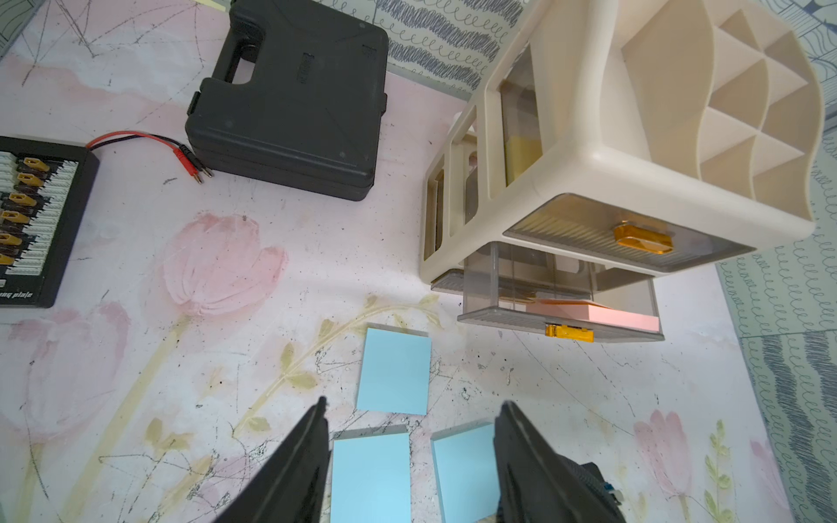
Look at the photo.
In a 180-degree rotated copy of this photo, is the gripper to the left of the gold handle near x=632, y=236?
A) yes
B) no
B
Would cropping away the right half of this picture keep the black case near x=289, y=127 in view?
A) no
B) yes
B
